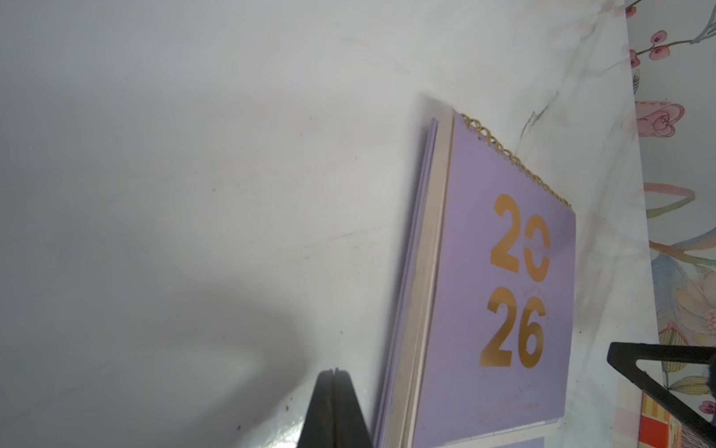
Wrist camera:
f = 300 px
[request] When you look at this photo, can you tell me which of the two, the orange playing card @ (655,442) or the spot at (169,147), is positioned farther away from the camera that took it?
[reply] the orange playing card @ (655,442)
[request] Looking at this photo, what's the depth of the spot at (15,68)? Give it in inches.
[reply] 2.4 inches
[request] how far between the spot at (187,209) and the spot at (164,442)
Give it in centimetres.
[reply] 5.8 centimetres
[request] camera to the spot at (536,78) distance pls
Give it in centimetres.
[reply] 22.3 centimetres
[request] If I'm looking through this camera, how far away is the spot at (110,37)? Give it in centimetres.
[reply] 7.1 centimetres
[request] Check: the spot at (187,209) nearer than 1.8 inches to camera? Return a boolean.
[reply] false
